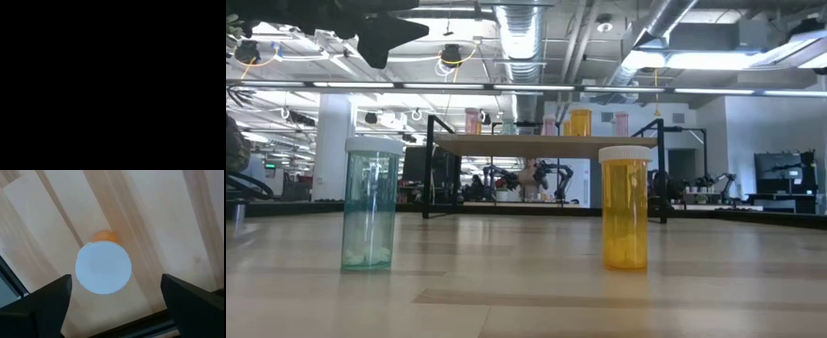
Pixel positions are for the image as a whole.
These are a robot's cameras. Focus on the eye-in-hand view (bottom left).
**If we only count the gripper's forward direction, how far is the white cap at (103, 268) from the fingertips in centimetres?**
1.0 cm

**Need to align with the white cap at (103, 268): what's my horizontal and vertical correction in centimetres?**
left: 1.0 cm; up: 0.5 cm

